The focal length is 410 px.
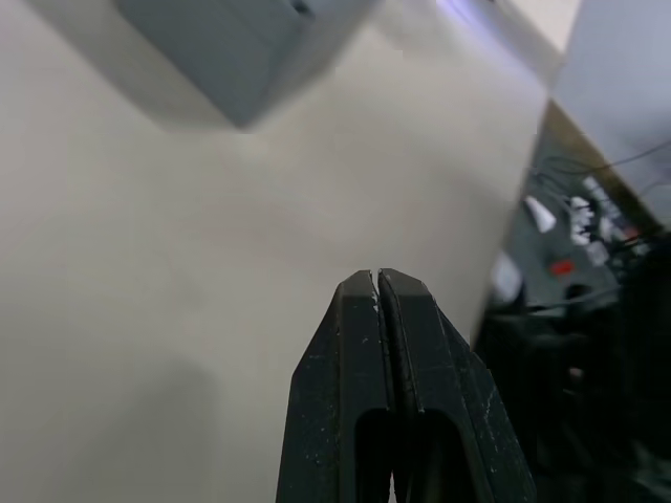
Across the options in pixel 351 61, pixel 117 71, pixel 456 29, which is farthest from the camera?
pixel 456 29

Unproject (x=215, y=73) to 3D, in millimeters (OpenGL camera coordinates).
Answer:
(-50, 74, -172)

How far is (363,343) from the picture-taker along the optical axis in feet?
0.216

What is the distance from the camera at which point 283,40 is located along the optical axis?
0.150m

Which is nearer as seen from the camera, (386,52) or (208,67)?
(208,67)

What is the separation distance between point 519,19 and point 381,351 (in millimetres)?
470

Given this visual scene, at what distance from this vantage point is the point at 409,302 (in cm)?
7.4

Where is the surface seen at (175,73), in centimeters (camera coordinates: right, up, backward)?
(-6.9, 7.6, -17.6)

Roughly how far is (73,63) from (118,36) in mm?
25

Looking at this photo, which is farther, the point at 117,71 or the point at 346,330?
the point at 117,71

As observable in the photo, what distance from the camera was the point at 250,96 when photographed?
17.3 centimetres

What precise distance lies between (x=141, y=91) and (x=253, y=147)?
49 mm

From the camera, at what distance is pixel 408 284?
0.081 m

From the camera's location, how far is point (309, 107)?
0.207 meters

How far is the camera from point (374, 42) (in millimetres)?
264

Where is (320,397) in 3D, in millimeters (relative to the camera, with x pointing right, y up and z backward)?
(-2, -22, -60)

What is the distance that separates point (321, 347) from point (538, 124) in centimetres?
35.0

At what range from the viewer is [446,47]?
1.033 feet

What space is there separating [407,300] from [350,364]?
0.059 ft

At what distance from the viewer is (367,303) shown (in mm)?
74

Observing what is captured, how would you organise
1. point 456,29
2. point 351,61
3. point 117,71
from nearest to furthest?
1. point 117,71
2. point 351,61
3. point 456,29

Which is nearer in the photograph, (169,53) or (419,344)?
(419,344)

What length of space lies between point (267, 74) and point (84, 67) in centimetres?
6.9
